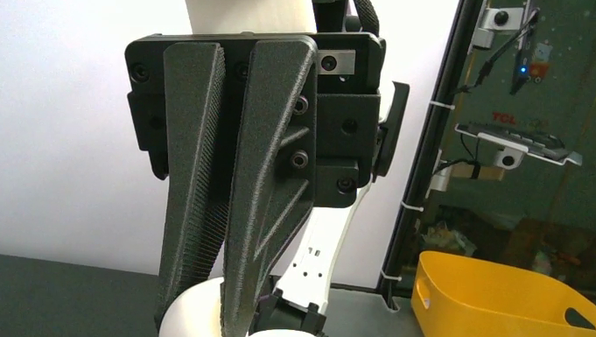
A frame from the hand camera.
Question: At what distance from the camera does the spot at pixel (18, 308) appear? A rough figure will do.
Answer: 0.55 m, roughly.

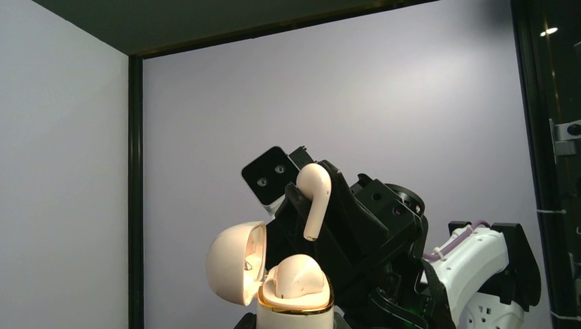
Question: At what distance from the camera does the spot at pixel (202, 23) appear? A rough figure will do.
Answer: 1.82 m, roughly.

